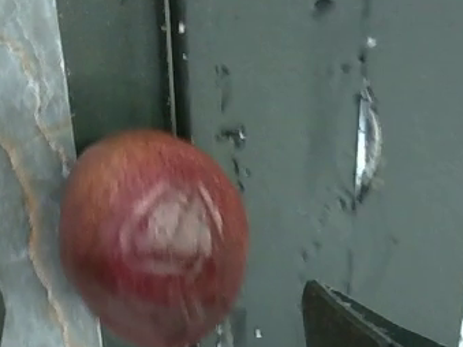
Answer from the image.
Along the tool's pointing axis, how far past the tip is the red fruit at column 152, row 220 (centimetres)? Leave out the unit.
0.7
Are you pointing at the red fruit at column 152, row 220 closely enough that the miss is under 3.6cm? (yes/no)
Yes
